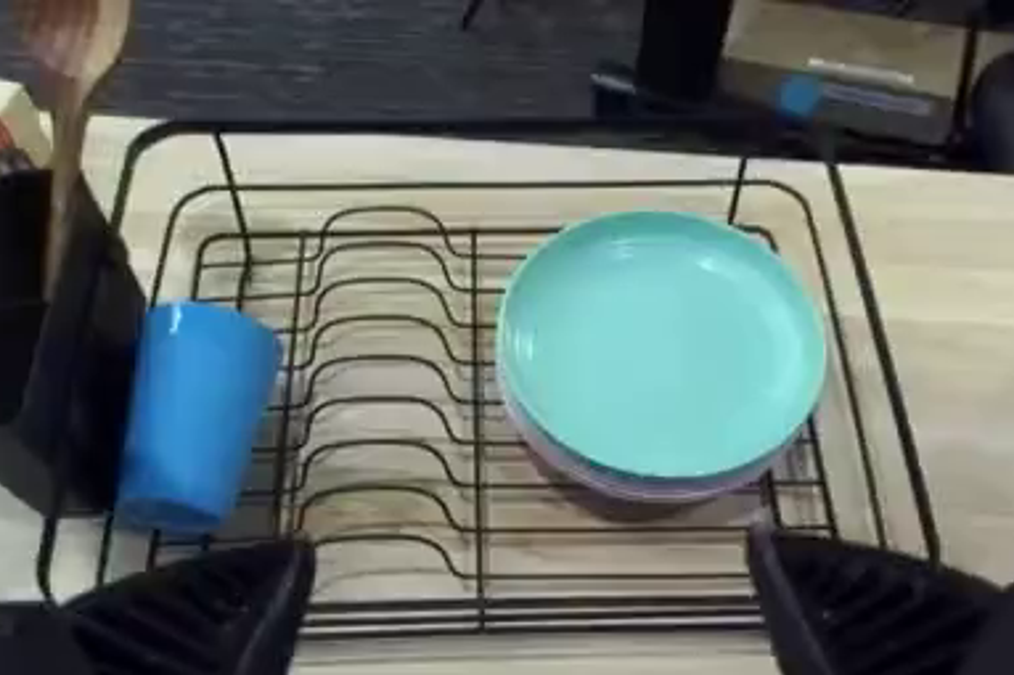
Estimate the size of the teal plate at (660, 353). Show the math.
Physical size ≈ 17.4 cm
Edges: (499, 345), (824, 345)
Size in the image = 824 - 499 = 325 px
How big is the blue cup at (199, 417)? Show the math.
Physical size ≈ 11.6 cm
Edges: (183, 534), (216, 306)
Size in the image = sqrt((216 - 183)^2 + (534 - 306)^2) = 230 px
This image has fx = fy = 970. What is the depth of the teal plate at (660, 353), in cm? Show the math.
Distance from the camera = focal length * physical size / size in the image = 970 * 17.4 / 325 = 51.9 cm
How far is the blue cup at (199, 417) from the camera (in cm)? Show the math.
Distance from the camera = focal length * physical size / size in the image = 970 * 11.6 / 230 = 48.9 cm
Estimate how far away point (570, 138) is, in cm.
182.8
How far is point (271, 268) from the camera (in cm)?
62.0
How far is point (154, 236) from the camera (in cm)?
63.6
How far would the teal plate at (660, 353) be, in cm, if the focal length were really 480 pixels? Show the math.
Distance from the camera = focal length * physical size / size in the image = 480 * 17.4 / 325 = 25.7 cm
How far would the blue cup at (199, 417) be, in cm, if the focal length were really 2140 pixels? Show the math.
Distance from the camera = focal length * physical size / size in the image = 2140 * 11.6 / 230 = 107.9 cm
